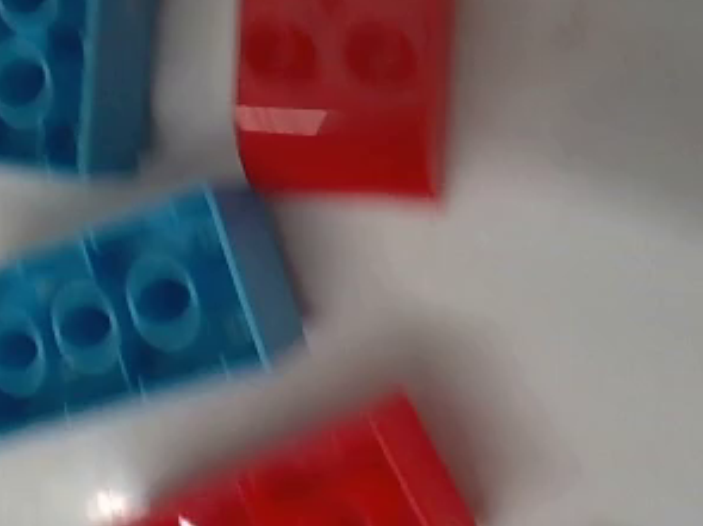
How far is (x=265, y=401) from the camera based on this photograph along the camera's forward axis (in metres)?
0.173

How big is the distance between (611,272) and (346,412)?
0.168 feet

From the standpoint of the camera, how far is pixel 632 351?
6.10 inches

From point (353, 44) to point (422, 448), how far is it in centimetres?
6.6

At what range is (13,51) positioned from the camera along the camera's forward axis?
0.155 metres

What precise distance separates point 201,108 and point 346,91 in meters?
0.038

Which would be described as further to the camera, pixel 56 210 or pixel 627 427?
pixel 56 210

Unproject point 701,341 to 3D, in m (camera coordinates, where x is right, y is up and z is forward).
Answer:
(0.054, -0.012, 0.152)

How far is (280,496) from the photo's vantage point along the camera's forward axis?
151 mm

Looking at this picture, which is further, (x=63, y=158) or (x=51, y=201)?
(x=51, y=201)

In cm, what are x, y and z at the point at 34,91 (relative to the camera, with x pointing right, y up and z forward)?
(-5.6, 3.0, 16.0)

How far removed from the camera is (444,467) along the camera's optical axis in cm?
16.1

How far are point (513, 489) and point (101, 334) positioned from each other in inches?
2.97

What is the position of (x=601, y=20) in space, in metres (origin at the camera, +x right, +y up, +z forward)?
(0.039, 0.038, 0.150)

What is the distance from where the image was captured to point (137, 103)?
16.8 centimetres

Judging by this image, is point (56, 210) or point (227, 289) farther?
point (56, 210)

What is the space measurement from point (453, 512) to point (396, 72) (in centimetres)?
7.1

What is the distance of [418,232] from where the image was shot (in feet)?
0.530

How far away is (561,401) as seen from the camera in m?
0.159

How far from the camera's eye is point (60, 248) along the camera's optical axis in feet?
0.509

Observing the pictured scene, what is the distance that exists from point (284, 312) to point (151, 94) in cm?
5.0
